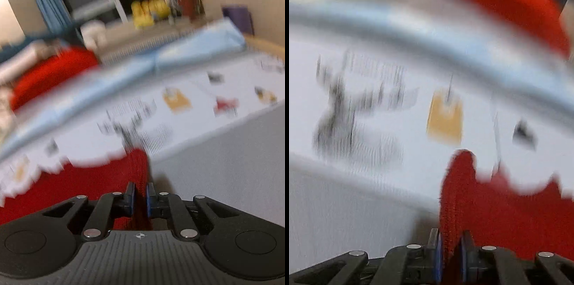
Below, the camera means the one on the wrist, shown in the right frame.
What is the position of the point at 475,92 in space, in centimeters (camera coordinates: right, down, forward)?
(9.6, -11.3, 57.7)

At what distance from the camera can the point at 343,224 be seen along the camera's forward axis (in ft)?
0.892

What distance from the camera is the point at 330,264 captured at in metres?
0.082

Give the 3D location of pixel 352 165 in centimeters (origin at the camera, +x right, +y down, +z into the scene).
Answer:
(-10.3, 2.9, 33.3)

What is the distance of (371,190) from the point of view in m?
0.316

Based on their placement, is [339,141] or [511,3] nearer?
[339,141]

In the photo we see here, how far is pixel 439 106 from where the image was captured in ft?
1.608

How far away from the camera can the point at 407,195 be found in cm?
32.9

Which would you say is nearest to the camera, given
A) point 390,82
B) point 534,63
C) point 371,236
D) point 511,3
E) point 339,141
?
point 371,236

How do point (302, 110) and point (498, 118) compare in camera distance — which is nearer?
point (302, 110)

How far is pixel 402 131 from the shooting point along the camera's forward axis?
40.8 cm

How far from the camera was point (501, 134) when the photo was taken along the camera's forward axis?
0.499 meters

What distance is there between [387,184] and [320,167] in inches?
3.57

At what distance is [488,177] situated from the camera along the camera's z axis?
398 millimetres

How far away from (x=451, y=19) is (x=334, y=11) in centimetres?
33.8

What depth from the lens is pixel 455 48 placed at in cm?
67.5

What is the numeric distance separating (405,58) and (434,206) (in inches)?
14.68

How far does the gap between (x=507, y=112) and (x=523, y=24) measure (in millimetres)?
359

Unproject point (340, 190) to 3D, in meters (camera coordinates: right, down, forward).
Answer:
(-0.110, 0.055, 0.300)

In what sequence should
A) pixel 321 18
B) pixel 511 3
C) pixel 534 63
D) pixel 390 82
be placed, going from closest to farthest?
pixel 390 82, pixel 321 18, pixel 511 3, pixel 534 63

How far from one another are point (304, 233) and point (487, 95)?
48.0 cm

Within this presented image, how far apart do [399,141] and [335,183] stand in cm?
12.4
